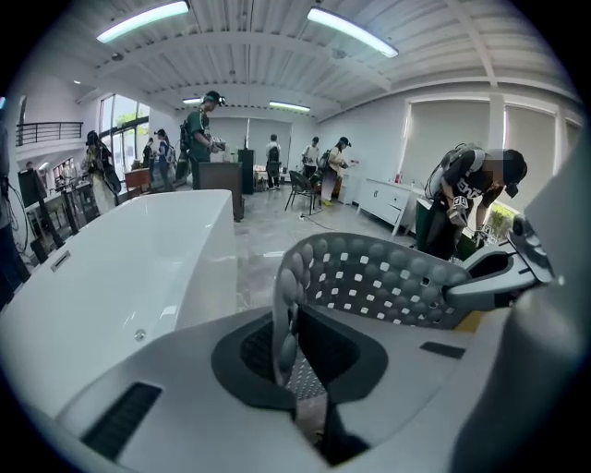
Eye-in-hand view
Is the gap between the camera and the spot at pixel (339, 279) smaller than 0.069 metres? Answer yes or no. no
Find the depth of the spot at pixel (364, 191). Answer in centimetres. 253.3
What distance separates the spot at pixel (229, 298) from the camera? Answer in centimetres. 59.9
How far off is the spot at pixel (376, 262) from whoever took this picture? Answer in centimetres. 15.1
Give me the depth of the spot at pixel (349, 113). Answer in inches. 120.4
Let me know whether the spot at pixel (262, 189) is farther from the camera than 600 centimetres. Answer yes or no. no
